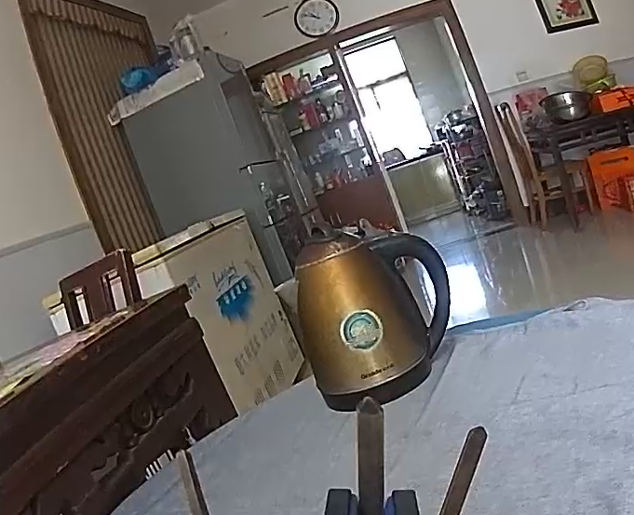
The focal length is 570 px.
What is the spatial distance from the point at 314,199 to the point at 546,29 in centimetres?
242.8

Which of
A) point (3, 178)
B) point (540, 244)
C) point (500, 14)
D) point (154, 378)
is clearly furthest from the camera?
point (500, 14)

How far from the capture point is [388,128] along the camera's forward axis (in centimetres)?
490.7

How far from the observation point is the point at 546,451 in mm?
464

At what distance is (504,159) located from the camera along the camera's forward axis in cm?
454.6

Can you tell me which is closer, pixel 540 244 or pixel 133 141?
pixel 133 141

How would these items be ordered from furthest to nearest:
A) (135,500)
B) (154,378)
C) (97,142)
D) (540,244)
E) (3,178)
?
(540,244), (97,142), (3,178), (154,378), (135,500)

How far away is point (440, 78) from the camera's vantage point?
4699 mm

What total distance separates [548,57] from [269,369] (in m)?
3.56

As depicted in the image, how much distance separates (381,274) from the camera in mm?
731

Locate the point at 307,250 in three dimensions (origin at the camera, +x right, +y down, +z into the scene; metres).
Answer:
(-0.012, -0.010, 0.754)

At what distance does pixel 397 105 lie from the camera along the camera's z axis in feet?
15.88

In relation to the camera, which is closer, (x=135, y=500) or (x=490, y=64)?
(x=135, y=500)

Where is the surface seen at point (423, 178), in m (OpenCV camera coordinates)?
(0.922, -0.712, 4.979)

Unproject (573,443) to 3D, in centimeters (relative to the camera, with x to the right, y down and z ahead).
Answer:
(23.1, 16.2, 45.8)

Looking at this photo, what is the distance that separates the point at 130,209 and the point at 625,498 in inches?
117.06

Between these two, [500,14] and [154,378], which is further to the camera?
[500,14]

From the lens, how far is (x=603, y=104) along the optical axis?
3617 mm

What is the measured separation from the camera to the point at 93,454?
72.6 centimetres

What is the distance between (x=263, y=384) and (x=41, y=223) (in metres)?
1.20

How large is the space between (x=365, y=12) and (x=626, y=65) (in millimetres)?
2219

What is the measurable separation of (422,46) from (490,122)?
2.889ft

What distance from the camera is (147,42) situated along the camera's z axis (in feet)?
13.00
